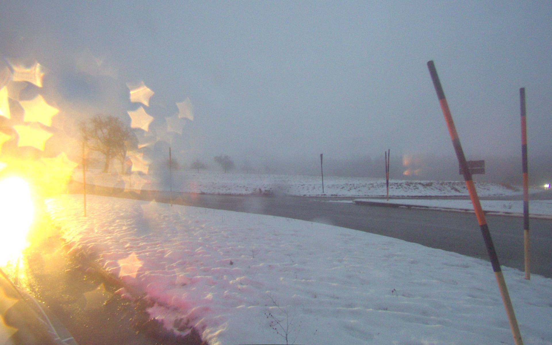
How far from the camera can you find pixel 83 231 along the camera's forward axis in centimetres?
662

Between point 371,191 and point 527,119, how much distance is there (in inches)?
802

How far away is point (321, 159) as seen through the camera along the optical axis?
2106cm

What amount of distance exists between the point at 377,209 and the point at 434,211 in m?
2.17

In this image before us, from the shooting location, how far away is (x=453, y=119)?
2203mm

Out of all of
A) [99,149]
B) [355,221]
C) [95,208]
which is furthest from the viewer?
[99,149]

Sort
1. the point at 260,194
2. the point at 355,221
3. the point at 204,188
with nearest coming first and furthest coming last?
the point at 355,221 → the point at 260,194 → the point at 204,188

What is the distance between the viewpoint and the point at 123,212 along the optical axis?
960 centimetres

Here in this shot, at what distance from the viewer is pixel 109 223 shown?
7585 mm

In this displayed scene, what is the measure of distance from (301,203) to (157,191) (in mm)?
15172

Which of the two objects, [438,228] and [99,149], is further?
[99,149]

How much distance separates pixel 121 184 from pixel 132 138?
10.9 m

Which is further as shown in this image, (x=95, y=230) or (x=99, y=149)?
(x=99, y=149)

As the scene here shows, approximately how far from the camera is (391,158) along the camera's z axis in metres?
13.0

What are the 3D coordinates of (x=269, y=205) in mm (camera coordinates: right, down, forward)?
(-104, 1486, 12703)

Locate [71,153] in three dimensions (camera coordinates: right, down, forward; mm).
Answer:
(-29458, -2514, 42170)

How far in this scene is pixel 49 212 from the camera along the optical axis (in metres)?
10.9

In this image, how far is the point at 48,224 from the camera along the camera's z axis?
28.6 feet

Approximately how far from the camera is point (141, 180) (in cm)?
3262

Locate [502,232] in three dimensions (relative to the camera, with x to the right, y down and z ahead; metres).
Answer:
(5.49, 1.41, 6.83)

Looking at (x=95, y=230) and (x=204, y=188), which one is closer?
(x=95, y=230)

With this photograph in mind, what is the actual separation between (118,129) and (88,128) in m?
8.98

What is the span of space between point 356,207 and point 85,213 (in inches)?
400
